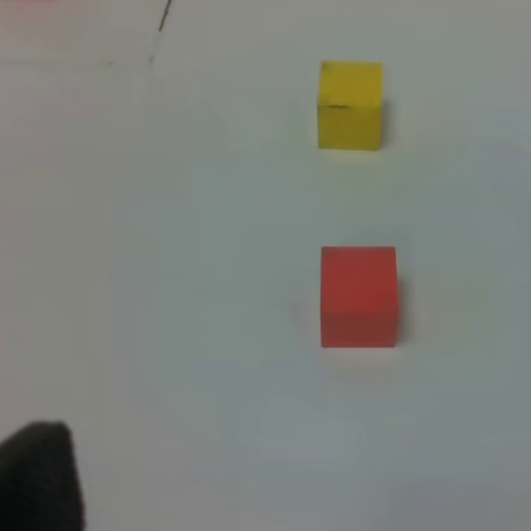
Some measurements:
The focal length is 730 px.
| the red cube located at (x=358, y=297) lateral side relative to the gripper | right |
| forward gap from the fingertips along the tool axis to the red cube located at (x=358, y=297) (centimetres) | 23.2 |
| the yellow cube located at (x=351, y=104) distance along gripper axis (centimetres) | 35.1 |
